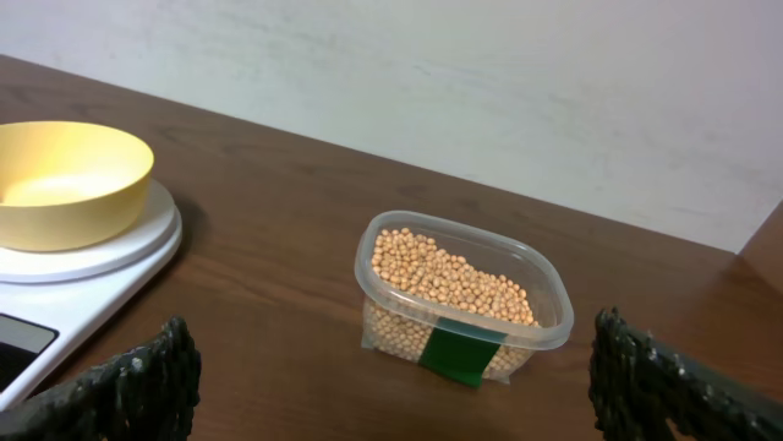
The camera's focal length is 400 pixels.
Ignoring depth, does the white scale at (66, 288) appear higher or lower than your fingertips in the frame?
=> Higher
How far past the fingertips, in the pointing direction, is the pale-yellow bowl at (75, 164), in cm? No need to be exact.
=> Approximately 23 centimetres
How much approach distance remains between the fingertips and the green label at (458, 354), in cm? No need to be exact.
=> Approximately 14 centimetres
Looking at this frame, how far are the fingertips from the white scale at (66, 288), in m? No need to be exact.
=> Approximately 0.27 metres
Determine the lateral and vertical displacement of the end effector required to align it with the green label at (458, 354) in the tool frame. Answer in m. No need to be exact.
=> Right: 0.05 metres, down: 0.13 metres
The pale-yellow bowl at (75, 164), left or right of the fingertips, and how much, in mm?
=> Left: 248 millimetres
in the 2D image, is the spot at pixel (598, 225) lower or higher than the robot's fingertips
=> Higher
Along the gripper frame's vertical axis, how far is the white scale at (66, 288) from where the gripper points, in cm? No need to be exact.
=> Down: 8 centimetres
